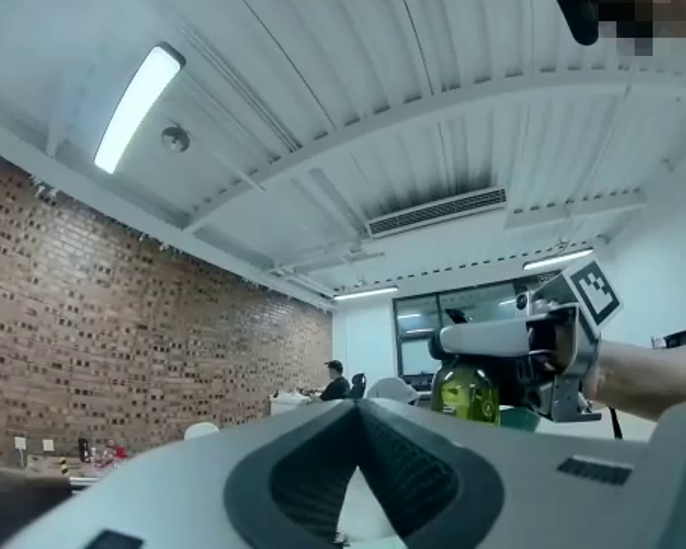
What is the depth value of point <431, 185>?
I'd estimate 274.6 cm.

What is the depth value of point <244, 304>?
I'd estimate 402.4 cm.

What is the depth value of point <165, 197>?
I'd estimate 276.8 cm.

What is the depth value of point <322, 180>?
I'd estimate 270.5 cm.

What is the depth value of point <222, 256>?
I'd estimate 374.3 cm.

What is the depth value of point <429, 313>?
I'd estimate 530.3 cm.

